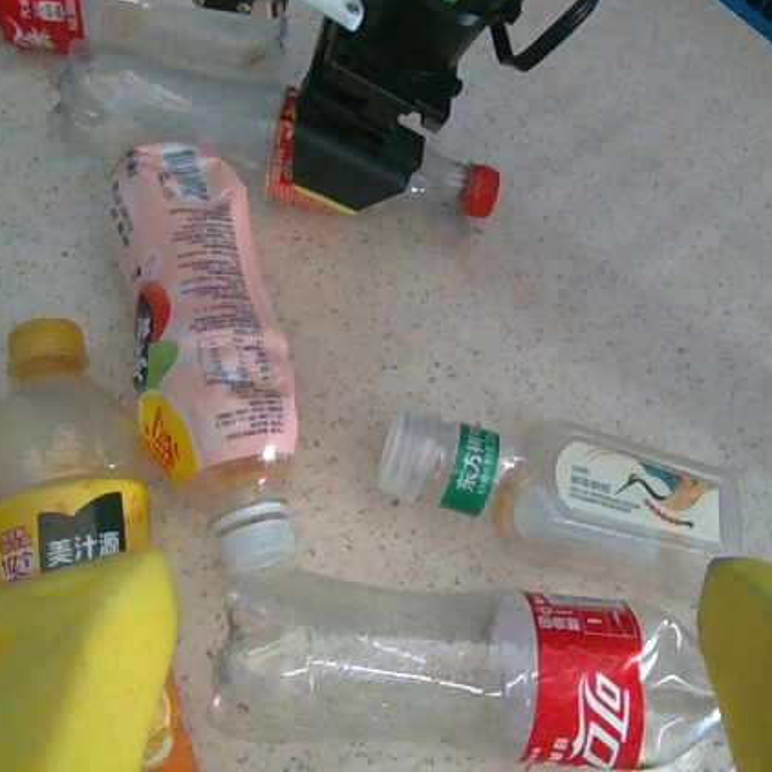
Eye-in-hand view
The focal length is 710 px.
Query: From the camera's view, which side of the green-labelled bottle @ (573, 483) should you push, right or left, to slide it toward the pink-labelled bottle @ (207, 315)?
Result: Right
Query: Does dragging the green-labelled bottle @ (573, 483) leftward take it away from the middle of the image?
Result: No
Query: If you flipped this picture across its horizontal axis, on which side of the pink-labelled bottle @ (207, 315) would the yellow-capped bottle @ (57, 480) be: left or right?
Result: Left
